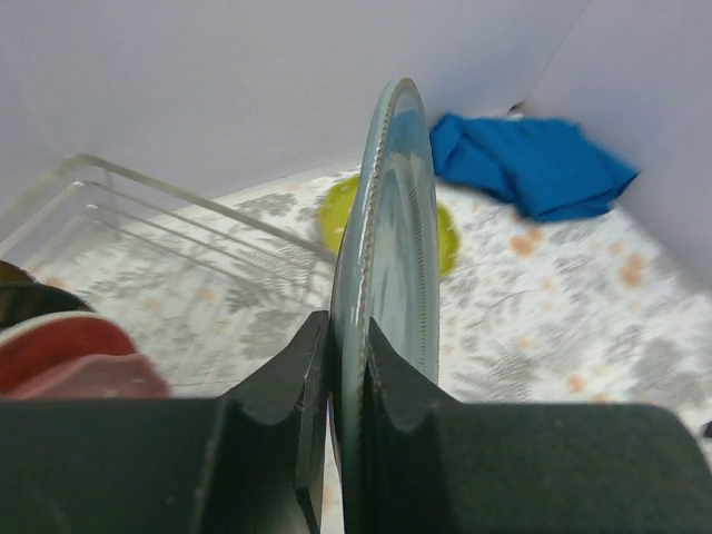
I need to know if the point at x=617, y=458 is closer than 1.6 cm to the camera.
Answer:
No
Note to self: check how much farther the point at x=587, y=231 is from the camera than the point at x=332, y=344.
Answer:
~58.2 cm
Estimate the camera's range to the point at x=620, y=35.
Answer:
~70.0 cm
How far away does the point at x=641, y=105 sit from the point where this was shot?
Answer:
~71.0 cm
